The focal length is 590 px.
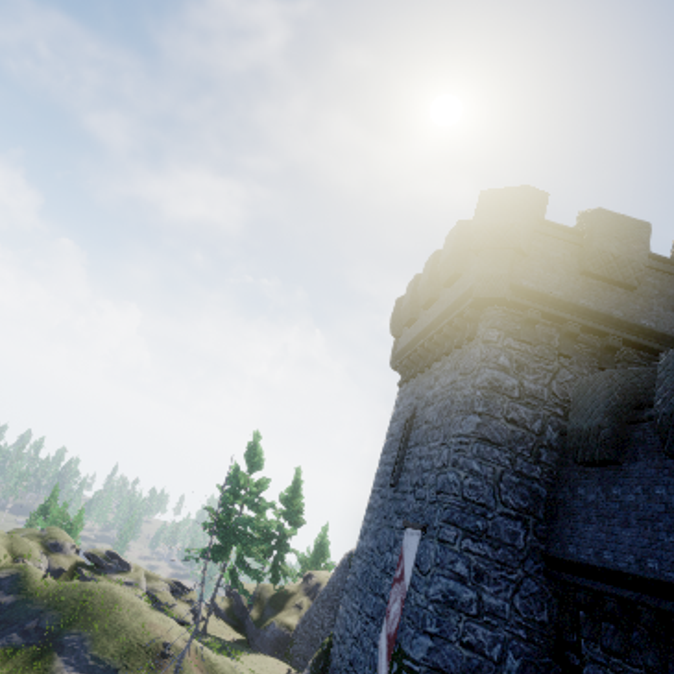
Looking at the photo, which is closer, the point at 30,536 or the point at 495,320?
the point at 495,320

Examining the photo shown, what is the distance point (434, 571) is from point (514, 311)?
6644 millimetres

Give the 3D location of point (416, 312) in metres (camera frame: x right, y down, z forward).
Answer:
(2.82, -1.12, 23.52)

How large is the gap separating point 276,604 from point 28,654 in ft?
81.4

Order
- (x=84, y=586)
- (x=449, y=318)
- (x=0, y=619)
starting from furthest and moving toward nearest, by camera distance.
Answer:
(x=84, y=586) > (x=0, y=619) > (x=449, y=318)

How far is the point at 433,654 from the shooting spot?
14.4 m

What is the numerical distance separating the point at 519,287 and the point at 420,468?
603cm

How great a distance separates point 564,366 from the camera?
16415 mm

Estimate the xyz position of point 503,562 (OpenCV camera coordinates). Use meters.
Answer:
(3.50, 4.84, 15.09)

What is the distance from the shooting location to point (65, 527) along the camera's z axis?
209ft

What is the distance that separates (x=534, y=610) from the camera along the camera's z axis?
1496 centimetres

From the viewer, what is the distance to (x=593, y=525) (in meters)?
13.6

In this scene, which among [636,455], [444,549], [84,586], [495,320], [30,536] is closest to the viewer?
[636,455]

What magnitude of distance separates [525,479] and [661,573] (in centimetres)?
437

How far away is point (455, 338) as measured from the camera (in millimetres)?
19244

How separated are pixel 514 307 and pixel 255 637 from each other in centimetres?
3433

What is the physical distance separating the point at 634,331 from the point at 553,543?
5.62 m

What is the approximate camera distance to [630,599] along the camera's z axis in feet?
39.5

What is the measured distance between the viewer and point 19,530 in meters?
39.6

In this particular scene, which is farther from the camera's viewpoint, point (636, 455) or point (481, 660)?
point (481, 660)

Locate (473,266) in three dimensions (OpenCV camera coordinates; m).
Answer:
(3.75, -2.17, 17.71)

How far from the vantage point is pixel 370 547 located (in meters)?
21.6

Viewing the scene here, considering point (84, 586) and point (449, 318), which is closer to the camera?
point (449, 318)
